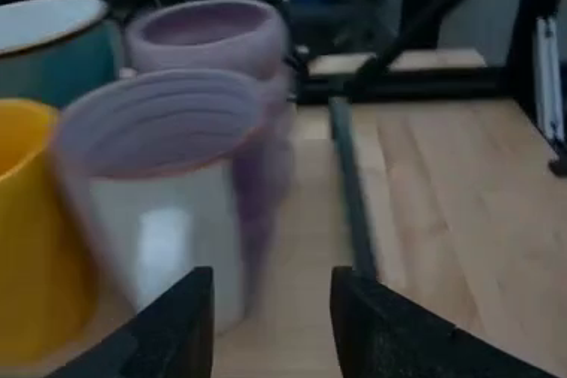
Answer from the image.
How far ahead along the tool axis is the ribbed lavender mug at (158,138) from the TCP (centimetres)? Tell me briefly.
Around 13.6cm forward.

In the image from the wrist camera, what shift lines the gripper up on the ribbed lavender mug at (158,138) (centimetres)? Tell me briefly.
That's 4.8cm left and 0.8cm up.

